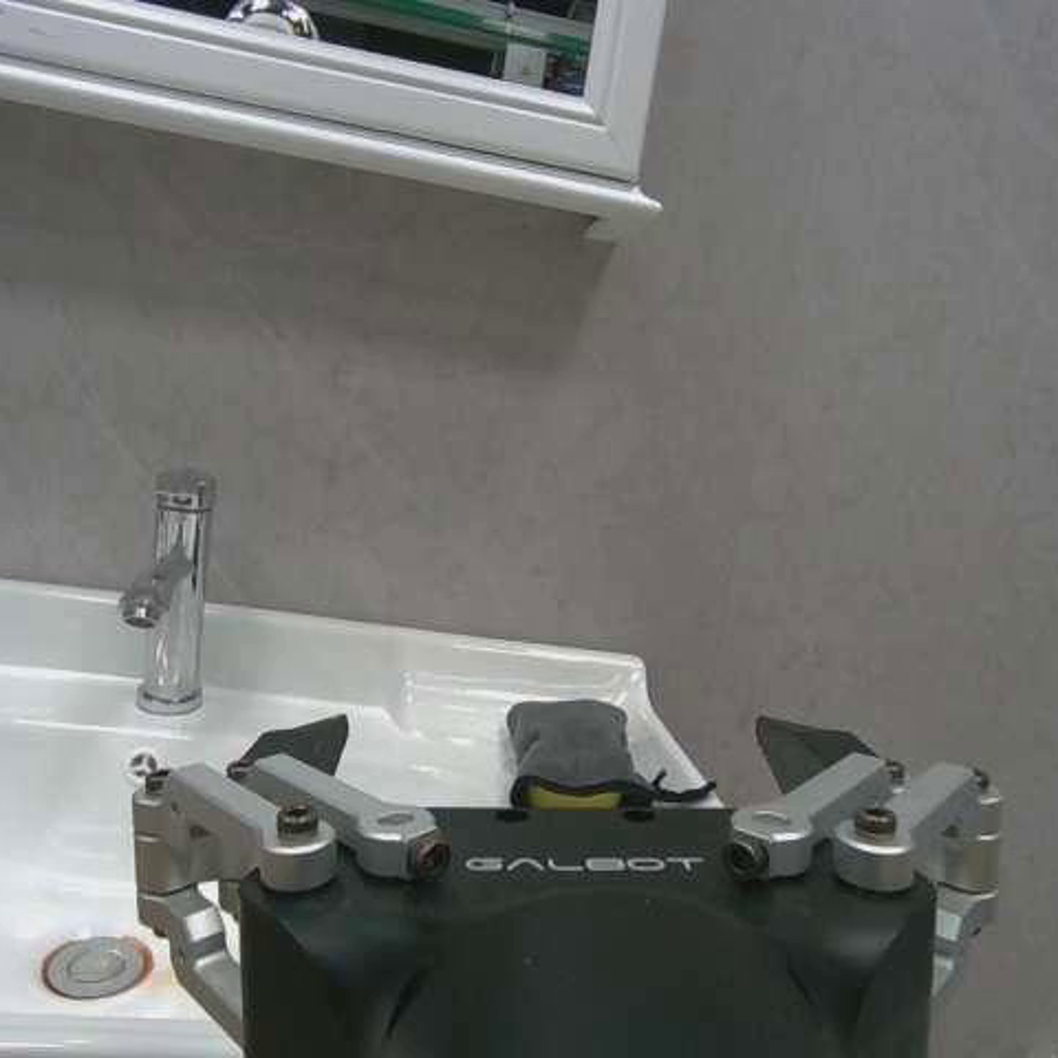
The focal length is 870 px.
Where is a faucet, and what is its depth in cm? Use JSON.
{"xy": [162, 605], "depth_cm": 57.7}
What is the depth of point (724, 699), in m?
0.84
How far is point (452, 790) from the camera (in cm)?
65.8
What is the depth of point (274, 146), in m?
0.61
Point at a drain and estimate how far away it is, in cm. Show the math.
Position in the image: (93, 968)
Edge pixels: (42, 967), (148, 967)
Span in the image = 148 - 42 = 106 px
Physical span ~ 6.7 cm
Distance from the camera = focal length * physical span / span in the image = 870 * 6.7 / 106 = 55.0 cm
